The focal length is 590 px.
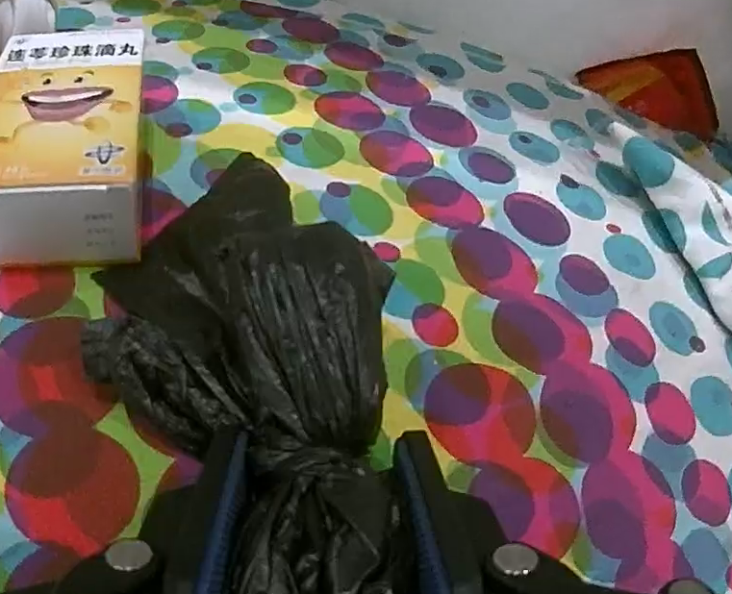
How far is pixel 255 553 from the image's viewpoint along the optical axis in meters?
0.09

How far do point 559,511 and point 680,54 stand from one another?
267 millimetres

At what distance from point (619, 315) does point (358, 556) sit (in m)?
0.14

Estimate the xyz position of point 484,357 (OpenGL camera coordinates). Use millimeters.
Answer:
(34, -17, -168)

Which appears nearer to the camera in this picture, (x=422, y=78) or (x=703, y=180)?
(x=703, y=180)

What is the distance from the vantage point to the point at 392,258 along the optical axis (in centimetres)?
18.5

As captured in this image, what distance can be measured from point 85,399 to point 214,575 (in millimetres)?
74

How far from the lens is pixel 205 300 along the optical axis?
0.14 metres

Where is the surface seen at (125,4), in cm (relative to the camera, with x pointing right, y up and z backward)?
(-11.9, 14.9, -25.5)

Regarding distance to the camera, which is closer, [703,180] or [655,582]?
[655,582]

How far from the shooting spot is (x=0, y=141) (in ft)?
0.44

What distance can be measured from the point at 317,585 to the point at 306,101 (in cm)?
19.2

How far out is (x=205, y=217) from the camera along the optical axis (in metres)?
0.15

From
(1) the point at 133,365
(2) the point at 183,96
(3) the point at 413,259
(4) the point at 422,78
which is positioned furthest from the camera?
(4) the point at 422,78

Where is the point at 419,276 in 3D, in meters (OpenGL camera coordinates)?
(0.017, 0.006, -0.182)

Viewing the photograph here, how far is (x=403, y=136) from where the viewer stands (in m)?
0.23

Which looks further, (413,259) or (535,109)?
(535,109)

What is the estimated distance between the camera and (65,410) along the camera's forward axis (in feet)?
0.41

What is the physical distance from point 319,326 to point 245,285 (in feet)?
0.06

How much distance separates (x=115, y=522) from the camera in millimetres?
113

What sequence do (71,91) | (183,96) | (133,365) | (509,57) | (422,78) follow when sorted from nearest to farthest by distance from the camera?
(133,365) < (71,91) < (183,96) < (422,78) < (509,57)

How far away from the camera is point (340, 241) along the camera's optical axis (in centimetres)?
12.7

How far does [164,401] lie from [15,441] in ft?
0.12
